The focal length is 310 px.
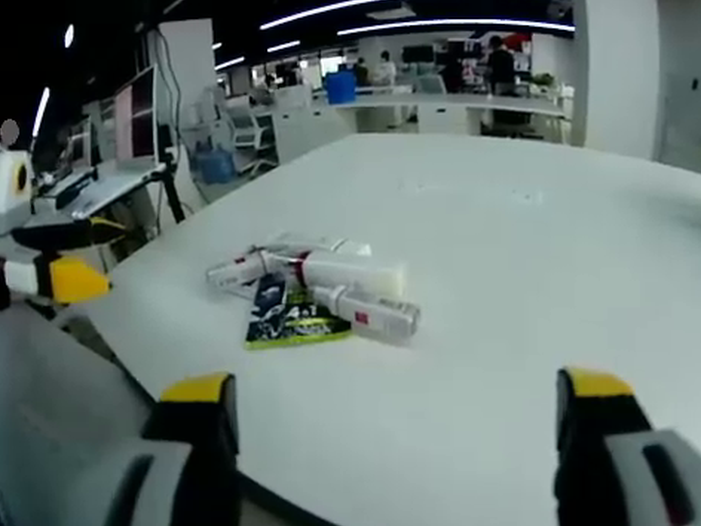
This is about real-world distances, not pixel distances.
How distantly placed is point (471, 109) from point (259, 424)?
2.593m

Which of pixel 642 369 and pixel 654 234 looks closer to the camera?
pixel 642 369

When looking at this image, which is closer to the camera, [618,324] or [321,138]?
[618,324]

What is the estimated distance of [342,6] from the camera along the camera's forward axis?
3.869 meters

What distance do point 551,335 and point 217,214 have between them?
664mm

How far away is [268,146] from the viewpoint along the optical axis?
10.716 ft

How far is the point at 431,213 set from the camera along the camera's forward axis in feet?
1.695

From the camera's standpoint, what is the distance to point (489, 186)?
58.6 cm

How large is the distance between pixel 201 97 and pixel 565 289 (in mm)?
4577

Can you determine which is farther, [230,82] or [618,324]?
[230,82]

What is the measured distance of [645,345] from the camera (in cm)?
20.2

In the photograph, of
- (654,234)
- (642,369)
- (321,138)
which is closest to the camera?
(642,369)

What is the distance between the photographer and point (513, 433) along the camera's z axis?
0.189 metres

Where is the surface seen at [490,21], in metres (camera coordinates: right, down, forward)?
(2.381, -4.351, 3.916)

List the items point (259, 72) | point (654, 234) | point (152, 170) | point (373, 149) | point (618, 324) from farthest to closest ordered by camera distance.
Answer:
point (259, 72)
point (373, 149)
point (152, 170)
point (654, 234)
point (618, 324)

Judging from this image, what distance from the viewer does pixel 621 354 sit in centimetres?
20.8

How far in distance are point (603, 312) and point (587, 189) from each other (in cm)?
42.8

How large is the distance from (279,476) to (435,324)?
207 millimetres

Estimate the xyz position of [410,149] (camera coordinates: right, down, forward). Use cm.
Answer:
(18.3, -35.6, 91.5)

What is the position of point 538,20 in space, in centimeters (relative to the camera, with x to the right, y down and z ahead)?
(318.6, -431.2, 347.7)

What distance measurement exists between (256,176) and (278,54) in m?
3.313

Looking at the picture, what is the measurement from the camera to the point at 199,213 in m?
0.684

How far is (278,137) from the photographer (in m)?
2.979
